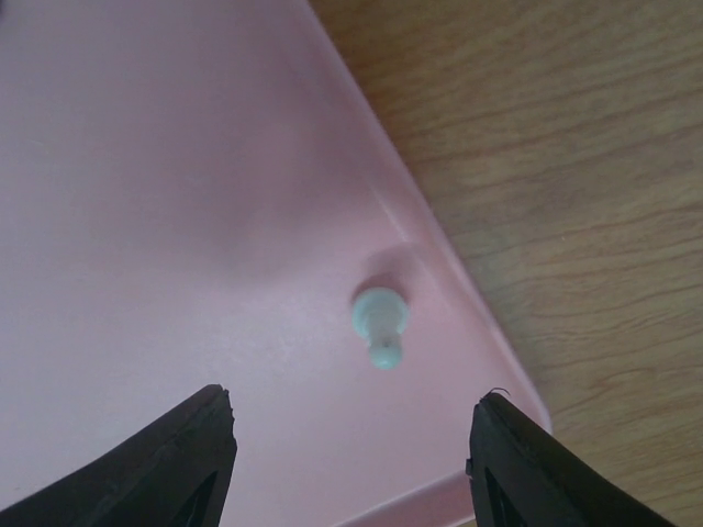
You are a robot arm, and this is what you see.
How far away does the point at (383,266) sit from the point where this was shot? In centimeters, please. ~11.7 centimetres.
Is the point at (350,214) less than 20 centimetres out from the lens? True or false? True.
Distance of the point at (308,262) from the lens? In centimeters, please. ~11.6 centimetres.
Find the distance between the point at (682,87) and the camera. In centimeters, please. ~10.3 centimetres.
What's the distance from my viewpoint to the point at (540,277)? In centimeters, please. ~12.3 centimetres.
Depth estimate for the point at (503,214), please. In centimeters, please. ~11.5 centimetres.
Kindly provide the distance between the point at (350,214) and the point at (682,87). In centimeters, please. ~8.6 centimetres.
